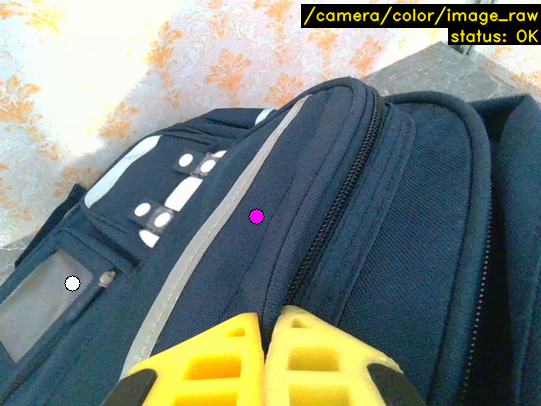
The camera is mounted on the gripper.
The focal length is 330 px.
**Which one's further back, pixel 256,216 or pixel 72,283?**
pixel 72,283

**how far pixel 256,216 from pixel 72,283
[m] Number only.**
0.217

